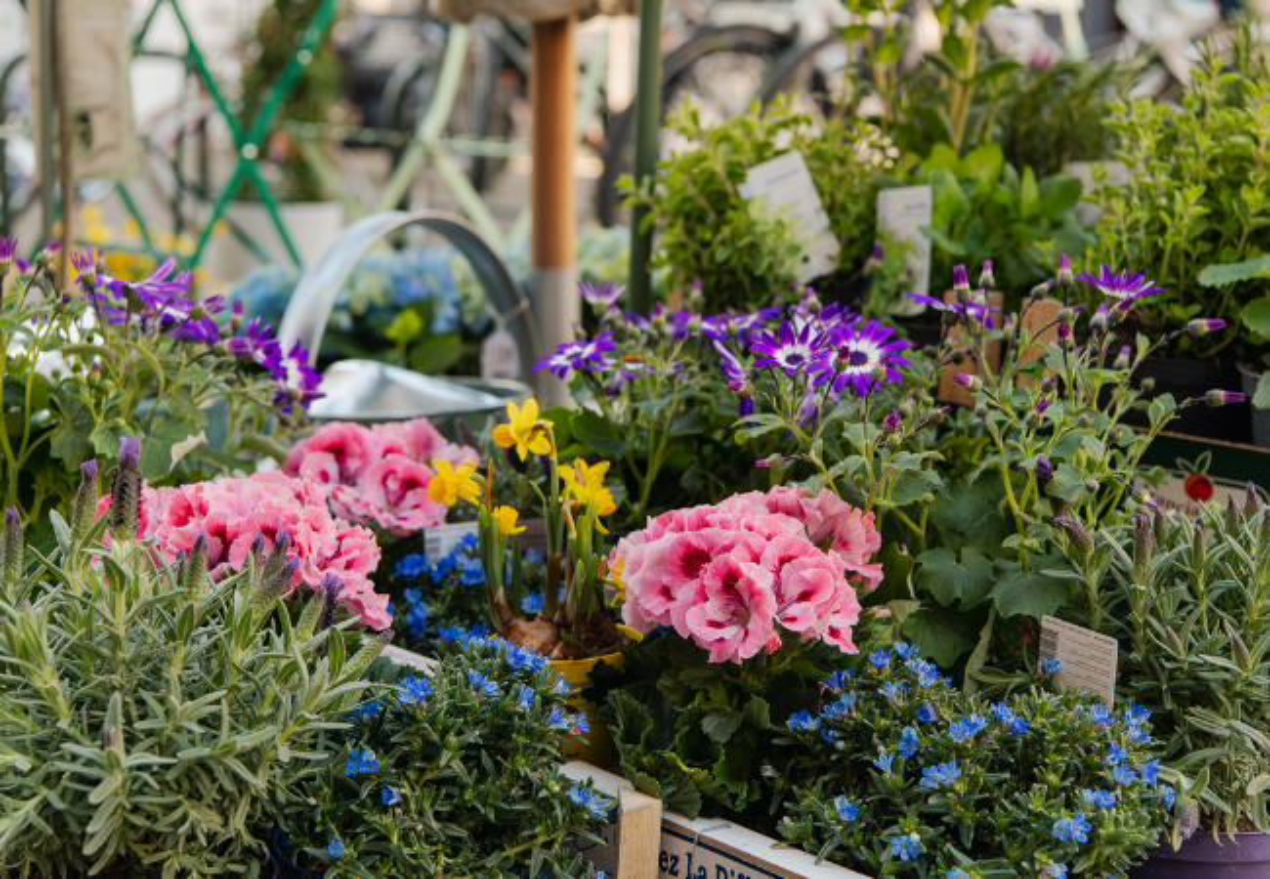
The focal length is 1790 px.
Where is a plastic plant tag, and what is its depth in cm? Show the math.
Location: (800, 206)
Edges: (768, 161), (831, 272)
Size in the image = √((831 - 768)² + (272 - 161)²) = 128 px
Real size ≈ 10.3 cm
Distance from the camera = focal length · real size / size in the image = 1790 · 10.3 / 128 = 144.0 cm
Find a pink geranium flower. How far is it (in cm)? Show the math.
Location: (751, 571)
Edges: (624, 583), (880, 565)
Size in the image = √((880 - 624)² + (583 - 565)²) = 257 px
Real size ≈ 14.6 cm
Distance from the camera = focal length · real size / size in the image = 1790 · 14.6 / 257 = 101.7 cm
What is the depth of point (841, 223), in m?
1.487
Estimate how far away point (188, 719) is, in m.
0.894
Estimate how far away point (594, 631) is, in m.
1.149
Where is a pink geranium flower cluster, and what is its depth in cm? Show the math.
Location: (270, 520)
Edges: (106, 497), (376, 563)
Size in the image = √((376 - 106)² + (563 - 497)²) = 278 px
Real size ≈ 16.4 cm
Distance from the camera = focal length · real size / size in the image = 1790 · 16.4 / 278 = 105.6 cm
